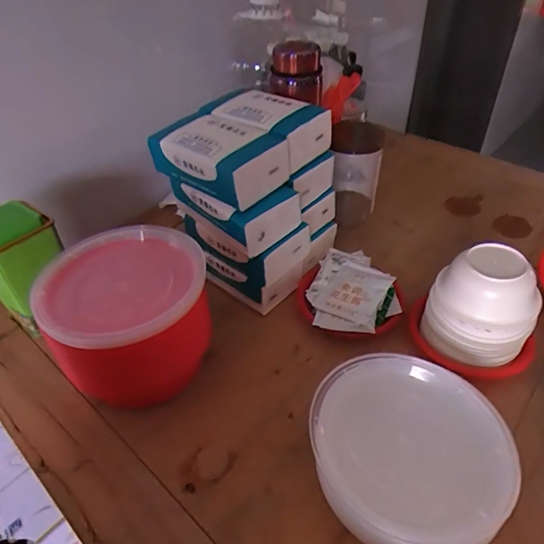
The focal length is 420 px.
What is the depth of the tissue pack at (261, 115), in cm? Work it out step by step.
Opposite edges: (200, 109), (330, 144)
Actual size ≈ 18.2 cm
Size in pixels = √((330 - 200)² + (144 - 109)²) = 135 px
Distance from the camera = focal length · actual size / size in pixels = 420 · 18.2 / 135 = 56.6 cm
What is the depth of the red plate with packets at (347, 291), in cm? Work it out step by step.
Opposite edges: (305, 297), (398, 297)
Actual size ≈ 12.9 cm
Size in pixels = 398 - 305 = 93 px
Distance from the camera = focal length · actual size / size in pixels = 420 · 12.9 / 93 = 58.3 cm
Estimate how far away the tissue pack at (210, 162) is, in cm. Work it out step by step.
Opposite edges: (166, 127), (283, 184)
Actual size ≈ 16.3 cm
Size in pixels = √((283 - 166)² + (184 - 127)²) = 130 px
Distance from the camera = focal length · actual size / size in pixels = 420 · 16.3 / 130 = 52.7 cm
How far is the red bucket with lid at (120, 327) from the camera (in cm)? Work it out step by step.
Opposite edges: (123, 227), (123, 407)
Actual size ≈ 21.0 cm
Size in pixels = 407 - 227 = 180 px
Distance from the camera = focal length · actual size / size in pixels = 420 · 21.0 / 180 = 49.0 cm
